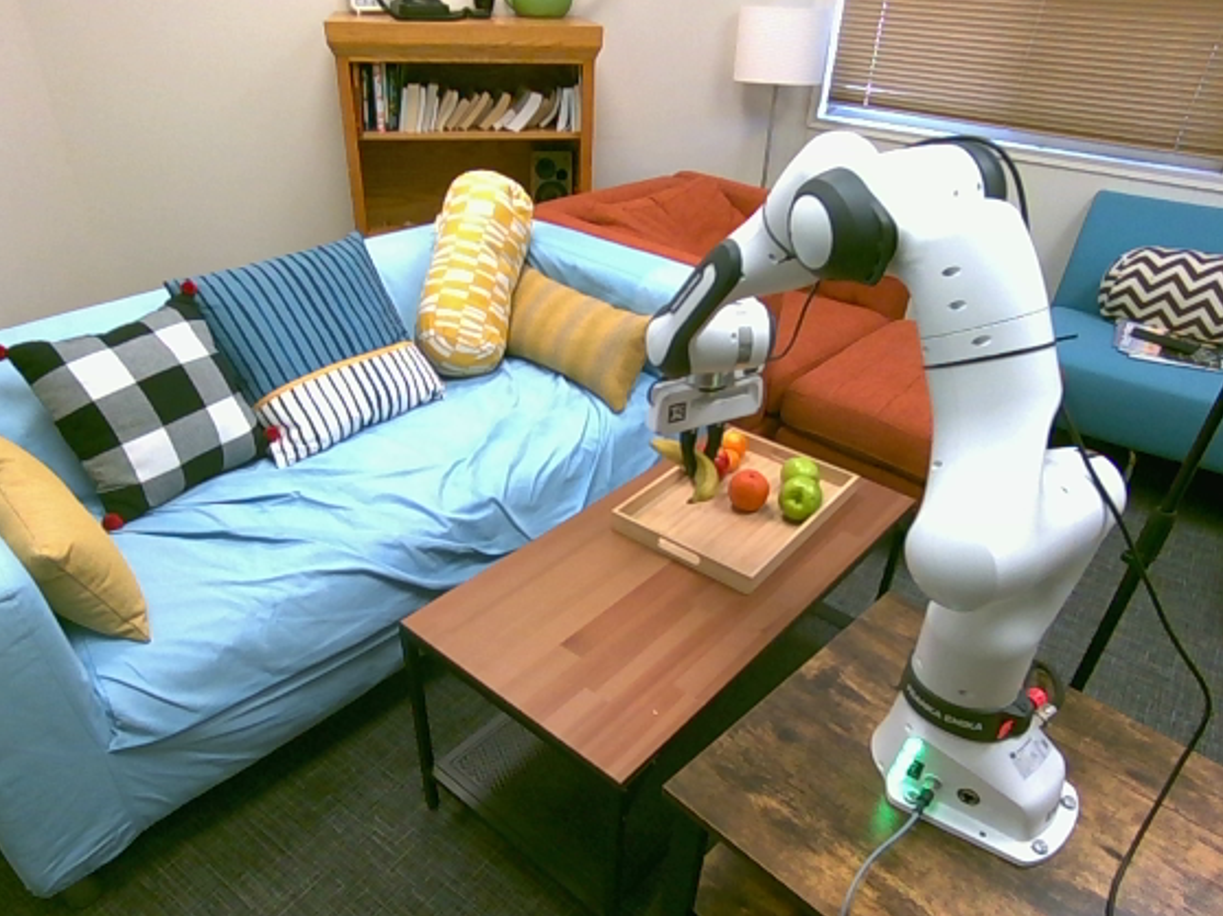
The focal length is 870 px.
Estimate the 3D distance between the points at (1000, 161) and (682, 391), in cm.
57.1
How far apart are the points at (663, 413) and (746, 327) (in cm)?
20.1
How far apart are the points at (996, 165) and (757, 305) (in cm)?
40.5
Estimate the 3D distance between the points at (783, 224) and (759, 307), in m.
0.244
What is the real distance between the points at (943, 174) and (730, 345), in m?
0.407
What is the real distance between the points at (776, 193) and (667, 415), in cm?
43.3
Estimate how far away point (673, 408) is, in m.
1.337
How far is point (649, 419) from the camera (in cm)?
134.4
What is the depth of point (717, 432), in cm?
140.6
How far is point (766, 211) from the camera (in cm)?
98.4
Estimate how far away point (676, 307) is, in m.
1.135
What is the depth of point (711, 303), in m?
1.068
